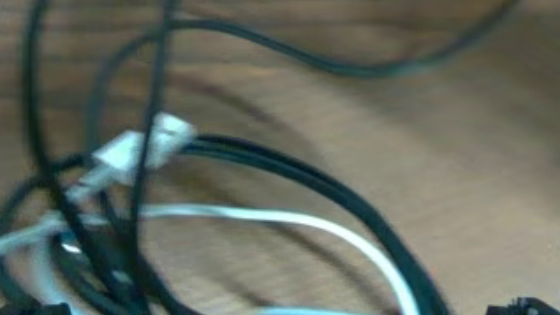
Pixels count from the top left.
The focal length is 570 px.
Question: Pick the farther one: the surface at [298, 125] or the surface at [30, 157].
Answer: surface at [298, 125]

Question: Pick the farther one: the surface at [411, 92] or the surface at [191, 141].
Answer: surface at [411, 92]

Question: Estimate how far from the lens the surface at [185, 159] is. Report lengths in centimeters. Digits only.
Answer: 24.7

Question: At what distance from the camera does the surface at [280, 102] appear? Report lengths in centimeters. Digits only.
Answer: 26.7

